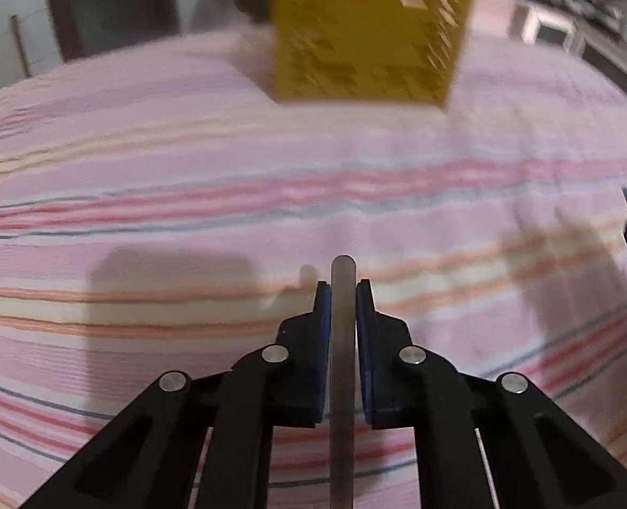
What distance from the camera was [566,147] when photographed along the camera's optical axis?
22.9 centimetres

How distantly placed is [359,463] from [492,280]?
117 millimetres

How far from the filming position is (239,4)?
0.819 metres

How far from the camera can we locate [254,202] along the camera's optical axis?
0.623 ft

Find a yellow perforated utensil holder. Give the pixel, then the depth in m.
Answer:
(368,14), 0.187 m

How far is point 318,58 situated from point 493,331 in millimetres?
219

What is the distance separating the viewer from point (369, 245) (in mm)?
175

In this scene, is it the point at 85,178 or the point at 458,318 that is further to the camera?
the point at 85,178

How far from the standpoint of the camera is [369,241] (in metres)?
0.176

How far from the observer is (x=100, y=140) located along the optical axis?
219 millimetres

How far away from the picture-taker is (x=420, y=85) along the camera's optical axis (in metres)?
0.239

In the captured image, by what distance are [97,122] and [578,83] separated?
59.4 centimetres

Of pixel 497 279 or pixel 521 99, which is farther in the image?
pixel 521 99

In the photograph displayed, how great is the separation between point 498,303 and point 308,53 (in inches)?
8.42

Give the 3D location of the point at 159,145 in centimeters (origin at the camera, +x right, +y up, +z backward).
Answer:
(-11.5, 7.6, -21.6)

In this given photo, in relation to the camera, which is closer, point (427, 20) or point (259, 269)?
point (259, 269)

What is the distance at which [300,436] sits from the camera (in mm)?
124

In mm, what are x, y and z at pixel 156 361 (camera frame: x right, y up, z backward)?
(-75, -53, -139)
